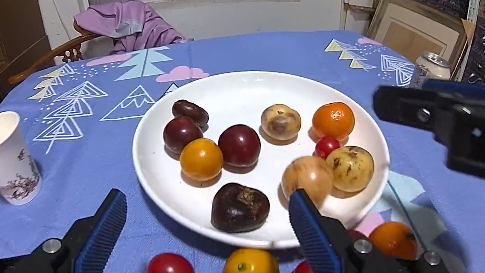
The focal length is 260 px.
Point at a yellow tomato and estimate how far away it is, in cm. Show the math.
Position in the image: (201, 160)
Endpoints: (186, 175), (217, 144)
Apparent size = √((217 - 186)² + (175 - 144)²) = 44 px
Actual size ≈ 3.7 cm
Distance = focal length · actual size / apparent size = 260 · 3.7 / 44 = 21.9 cm
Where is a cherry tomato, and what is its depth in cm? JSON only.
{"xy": [327, 145], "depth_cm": 23.5}
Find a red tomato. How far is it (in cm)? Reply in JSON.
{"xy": [171, 272], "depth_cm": 15.2}
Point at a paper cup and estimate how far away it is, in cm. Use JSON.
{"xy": [1, 158], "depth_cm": 18.9}
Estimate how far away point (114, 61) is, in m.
0.50
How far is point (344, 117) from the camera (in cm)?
24.5
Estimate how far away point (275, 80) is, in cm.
34.6
